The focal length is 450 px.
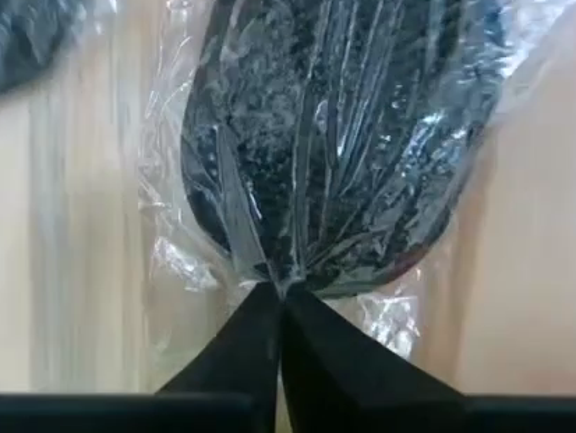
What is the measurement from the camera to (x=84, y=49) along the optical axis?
0.116 meters

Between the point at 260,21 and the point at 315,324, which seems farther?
the point at 260,21

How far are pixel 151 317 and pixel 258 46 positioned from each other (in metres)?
0.080

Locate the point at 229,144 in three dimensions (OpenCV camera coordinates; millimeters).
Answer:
(-14, -17, 106)

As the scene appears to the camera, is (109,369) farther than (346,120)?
Yes

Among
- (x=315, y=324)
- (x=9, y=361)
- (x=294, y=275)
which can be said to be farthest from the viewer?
(x=9, y=361)

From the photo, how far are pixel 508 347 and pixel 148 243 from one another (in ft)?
0.360

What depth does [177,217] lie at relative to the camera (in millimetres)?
120

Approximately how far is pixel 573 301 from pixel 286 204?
0.094m

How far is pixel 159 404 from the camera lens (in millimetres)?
33

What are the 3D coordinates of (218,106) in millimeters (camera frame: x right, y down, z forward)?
(-17, -26, 106)

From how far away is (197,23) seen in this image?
117 millimetres

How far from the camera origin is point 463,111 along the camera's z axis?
113mm

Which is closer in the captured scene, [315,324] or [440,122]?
[315,324]

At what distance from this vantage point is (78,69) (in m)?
0.116

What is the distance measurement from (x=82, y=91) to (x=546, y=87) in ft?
0.408

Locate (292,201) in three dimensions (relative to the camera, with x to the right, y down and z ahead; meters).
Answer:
(0.001, -0.003, 0.105)

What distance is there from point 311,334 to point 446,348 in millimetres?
77

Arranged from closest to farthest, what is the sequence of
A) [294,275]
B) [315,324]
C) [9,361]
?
[315,324] → [294,275] → [9,361]

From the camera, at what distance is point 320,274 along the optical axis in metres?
0.106

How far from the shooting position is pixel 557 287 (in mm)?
138

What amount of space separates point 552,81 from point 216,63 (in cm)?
9.0

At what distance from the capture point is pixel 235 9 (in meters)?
0.106
